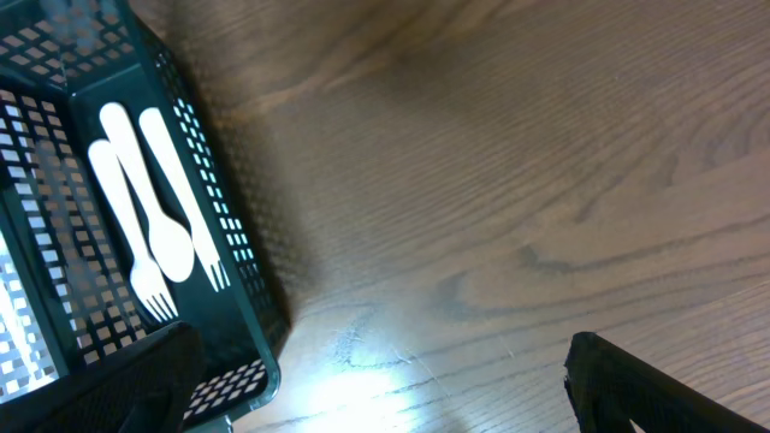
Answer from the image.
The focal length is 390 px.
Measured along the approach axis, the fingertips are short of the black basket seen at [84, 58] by 248mm.
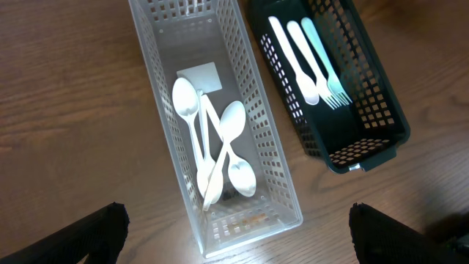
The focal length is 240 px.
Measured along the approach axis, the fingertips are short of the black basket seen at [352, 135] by 273mm.
